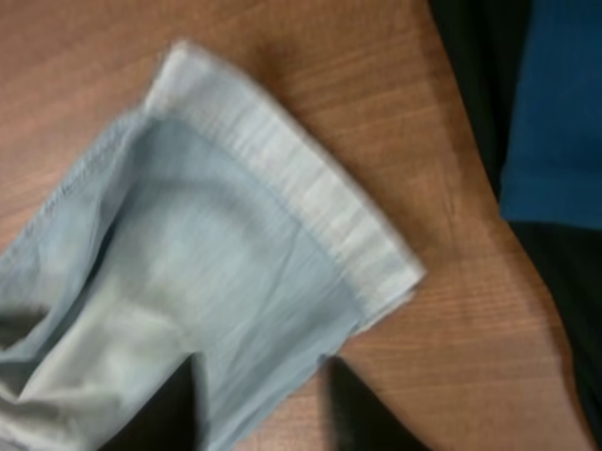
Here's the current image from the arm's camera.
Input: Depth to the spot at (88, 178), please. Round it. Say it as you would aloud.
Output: twenty-five centimetres
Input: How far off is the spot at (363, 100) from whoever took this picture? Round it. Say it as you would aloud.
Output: twenty-three centimetres
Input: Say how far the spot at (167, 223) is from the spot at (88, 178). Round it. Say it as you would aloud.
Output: six centimetres
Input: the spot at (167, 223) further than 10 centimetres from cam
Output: yes
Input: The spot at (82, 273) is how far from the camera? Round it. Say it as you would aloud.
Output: twenty-five centimetres
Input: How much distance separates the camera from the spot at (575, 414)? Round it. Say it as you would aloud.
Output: twenty-three centimetres
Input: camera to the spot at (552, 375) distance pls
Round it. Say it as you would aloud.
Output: twenty-three centimetres
